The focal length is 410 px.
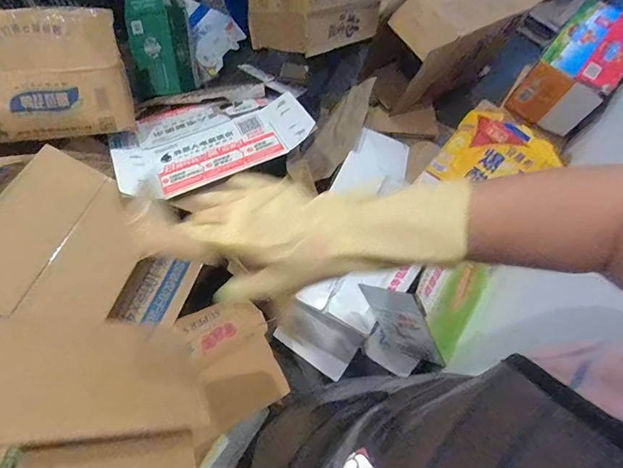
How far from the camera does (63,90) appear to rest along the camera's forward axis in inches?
36.65

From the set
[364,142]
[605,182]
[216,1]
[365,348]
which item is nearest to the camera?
[605,182]

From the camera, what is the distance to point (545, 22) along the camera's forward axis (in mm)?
1813

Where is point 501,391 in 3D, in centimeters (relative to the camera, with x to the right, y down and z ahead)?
(9.5, 7.9, 21.9)

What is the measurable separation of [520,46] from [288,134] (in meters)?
0.81

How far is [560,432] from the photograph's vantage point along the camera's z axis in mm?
195

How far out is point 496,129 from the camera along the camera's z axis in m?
1.33

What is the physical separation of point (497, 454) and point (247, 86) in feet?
3.99

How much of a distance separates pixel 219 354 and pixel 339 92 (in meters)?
1.10

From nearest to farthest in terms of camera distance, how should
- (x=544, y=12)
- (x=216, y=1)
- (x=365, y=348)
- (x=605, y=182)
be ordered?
(x=605, y=182) → (x=365, y=348) → (x=216, y=1) → (x=544, y=12)

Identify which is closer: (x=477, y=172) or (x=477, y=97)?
(x=477, y=172)

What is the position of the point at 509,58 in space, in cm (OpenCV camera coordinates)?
(63.5, -56.9, 139.3)

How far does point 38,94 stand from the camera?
0.91 metres

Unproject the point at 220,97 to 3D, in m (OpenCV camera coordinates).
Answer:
(-0.291, -0.431, 1.261)

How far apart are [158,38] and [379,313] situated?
1143 millimetres

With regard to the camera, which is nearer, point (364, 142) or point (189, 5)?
point (364, 142)

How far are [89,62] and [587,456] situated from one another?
111.2 centimetres

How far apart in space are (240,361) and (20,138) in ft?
2.58

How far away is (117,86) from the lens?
1.00 m

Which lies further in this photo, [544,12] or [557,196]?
[544,12]

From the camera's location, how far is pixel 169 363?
0.47 m

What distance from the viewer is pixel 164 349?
0.49 meters

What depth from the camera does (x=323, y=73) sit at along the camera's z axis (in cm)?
158.7
